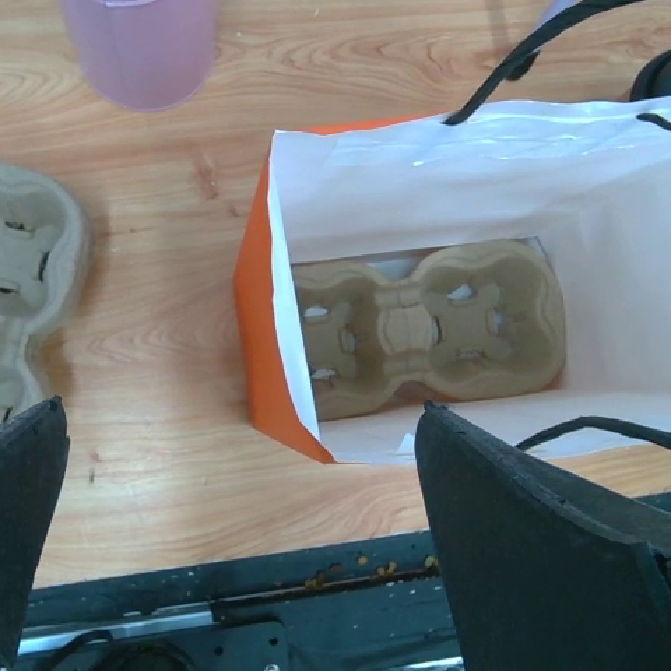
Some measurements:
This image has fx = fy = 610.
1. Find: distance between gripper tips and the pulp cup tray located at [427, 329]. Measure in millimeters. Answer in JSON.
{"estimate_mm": 293}
